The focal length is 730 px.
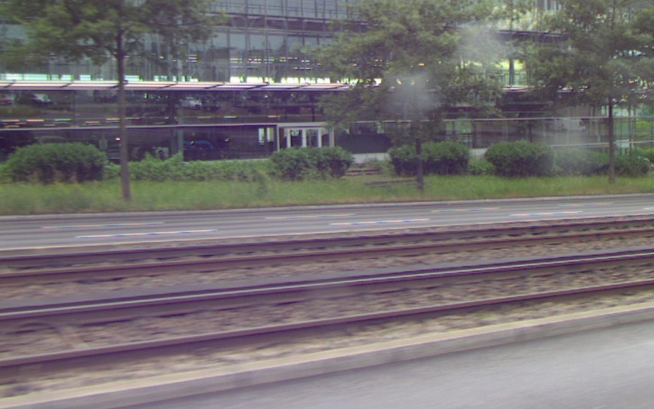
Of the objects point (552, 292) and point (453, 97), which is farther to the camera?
point (453, 97)

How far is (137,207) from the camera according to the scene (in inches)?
844

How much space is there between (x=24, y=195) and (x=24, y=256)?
11.7 meters

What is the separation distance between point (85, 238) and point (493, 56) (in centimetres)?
1871

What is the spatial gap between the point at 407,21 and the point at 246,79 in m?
12.0

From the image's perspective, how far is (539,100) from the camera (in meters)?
36.1

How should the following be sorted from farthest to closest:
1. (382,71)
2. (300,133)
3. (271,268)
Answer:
(300,133) > (382,71) > (271,268)

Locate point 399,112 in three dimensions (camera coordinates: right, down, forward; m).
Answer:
(2.72, -3.36, 27.90)

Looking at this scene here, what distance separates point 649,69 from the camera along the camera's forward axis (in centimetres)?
3287

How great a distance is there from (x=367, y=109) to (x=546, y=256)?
18.2m

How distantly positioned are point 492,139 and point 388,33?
15249 millimetres

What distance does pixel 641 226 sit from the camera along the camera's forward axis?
14693mm

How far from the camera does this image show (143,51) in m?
22.4

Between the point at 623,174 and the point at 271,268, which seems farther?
the point at 623,174

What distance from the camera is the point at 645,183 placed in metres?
35.7

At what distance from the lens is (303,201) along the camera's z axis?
24.6 m

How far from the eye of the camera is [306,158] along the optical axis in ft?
109

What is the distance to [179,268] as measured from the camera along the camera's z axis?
8952mm

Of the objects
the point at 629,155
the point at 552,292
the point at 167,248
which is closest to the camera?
the point at 552,292

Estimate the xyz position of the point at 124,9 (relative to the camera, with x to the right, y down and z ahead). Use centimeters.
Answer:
(-582, -538, 2031)

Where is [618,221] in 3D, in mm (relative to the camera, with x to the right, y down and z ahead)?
(6373, 320, 16696)

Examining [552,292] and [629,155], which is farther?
[629,155]

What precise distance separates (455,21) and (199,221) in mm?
15854
